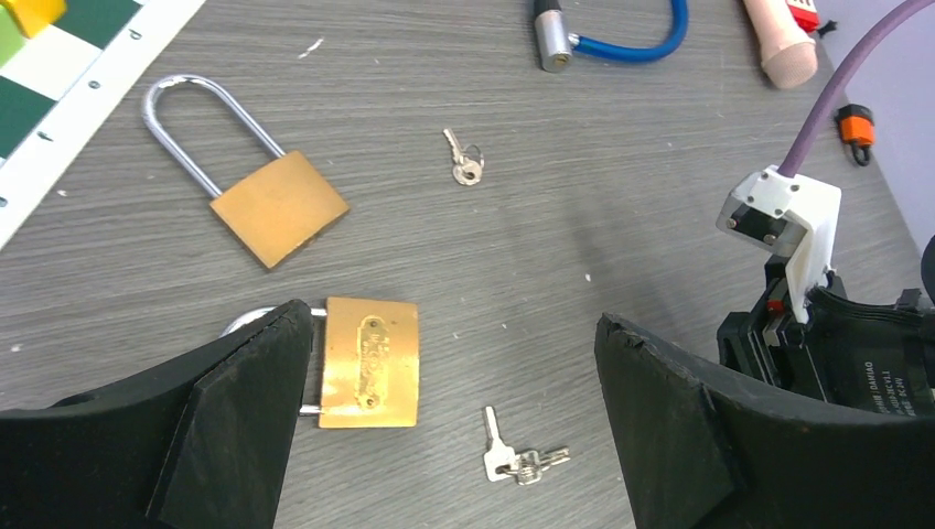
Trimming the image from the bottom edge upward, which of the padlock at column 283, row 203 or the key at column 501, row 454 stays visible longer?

The padlock

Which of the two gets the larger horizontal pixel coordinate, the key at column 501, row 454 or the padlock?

The key

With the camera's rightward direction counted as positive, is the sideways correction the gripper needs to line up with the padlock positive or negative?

Negative

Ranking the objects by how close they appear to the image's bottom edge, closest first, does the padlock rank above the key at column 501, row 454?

No

